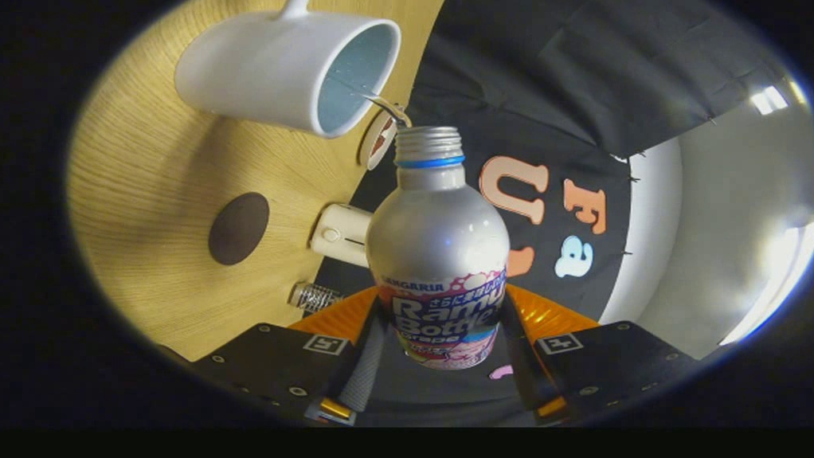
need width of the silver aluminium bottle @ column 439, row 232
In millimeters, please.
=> 59 mm.
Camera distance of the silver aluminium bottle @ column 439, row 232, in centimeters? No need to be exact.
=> 9 cm.
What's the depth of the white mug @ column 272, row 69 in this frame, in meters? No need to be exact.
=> 0.07 m.
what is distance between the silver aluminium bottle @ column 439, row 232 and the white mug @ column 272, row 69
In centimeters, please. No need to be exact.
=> 10 cm.
